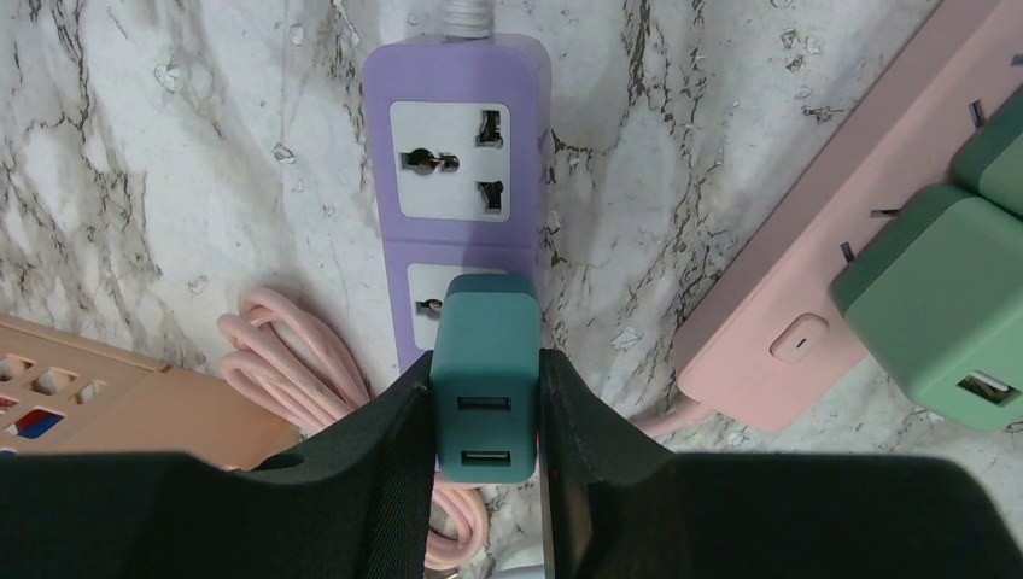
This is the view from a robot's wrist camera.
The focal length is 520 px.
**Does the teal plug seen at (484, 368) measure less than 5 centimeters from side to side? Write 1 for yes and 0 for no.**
1

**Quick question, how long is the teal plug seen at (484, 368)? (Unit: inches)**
2.2 inches

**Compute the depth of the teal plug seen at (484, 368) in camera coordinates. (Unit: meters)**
0.118 meters

